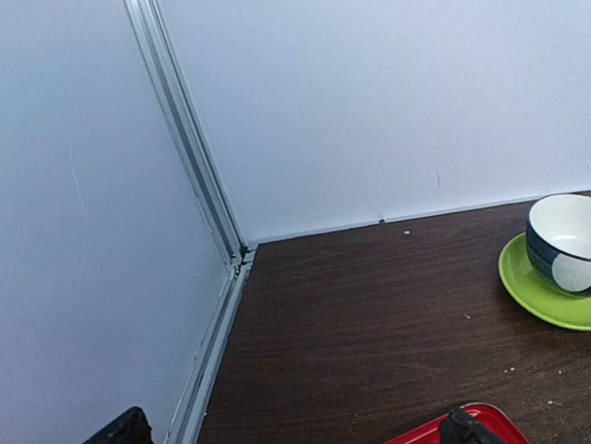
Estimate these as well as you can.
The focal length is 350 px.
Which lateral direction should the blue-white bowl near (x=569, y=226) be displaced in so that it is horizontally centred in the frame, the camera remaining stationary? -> left
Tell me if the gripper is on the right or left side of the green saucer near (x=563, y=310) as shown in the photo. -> left
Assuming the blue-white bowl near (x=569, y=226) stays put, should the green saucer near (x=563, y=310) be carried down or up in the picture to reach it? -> up
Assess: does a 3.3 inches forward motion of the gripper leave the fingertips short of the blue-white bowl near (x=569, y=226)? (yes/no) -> Yes
